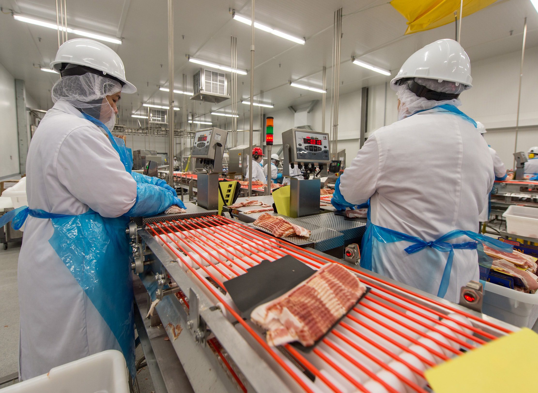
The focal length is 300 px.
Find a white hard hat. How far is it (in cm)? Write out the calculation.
Position in the image: (92, 59)
Opposite edges: (60, 47), (135, 88)
Apparent size = √((135 − 60)² + (88 − 47)²) = 85 px
Real size ≈ 30.4 cm
Depth = focal length × real size ÷ apparent size = 300 × 30.4 ÷ 85 = 107.3 cm
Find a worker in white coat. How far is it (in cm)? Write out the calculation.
Position in the image: (424, 179)
Opposite edges: (416, 287), (433, 43)
Apparent size = √((433 − 416)² + (287 − 43)²) = 245 px
Real size ≈ 81.9 cm
Depth = focal length × real size ÷ apparent size = 300 × 81.9 ÷ 245 = 100.3 cm
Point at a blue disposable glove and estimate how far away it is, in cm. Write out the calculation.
Position in the image: (152, 200)
Opposite edges: (125, 213), (180, 199)
Apparent size = √((180 − 125)² + (213 − 199)²) = 57 px
Real size ≈ 21.5 cm
Depth = focal length × real size ÷ apparent size = 300 × 21.5 ÷ 57 = 113.2 cm
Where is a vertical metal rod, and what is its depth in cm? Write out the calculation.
Position in the image: (519, 87)
Opposite edges: (514, 169), (525, 18)
Apparent size = √((525 − 514)² + (169 − 18)²) = 151 px
Real size ≈ 169.6 cm
Depth = focal length × real size ÷ apparent size = 300 × 169.6 ÷ 151 = 337.0 cm
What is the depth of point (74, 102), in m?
1.080
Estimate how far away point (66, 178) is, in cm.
93.3
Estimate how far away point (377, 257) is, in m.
1.085
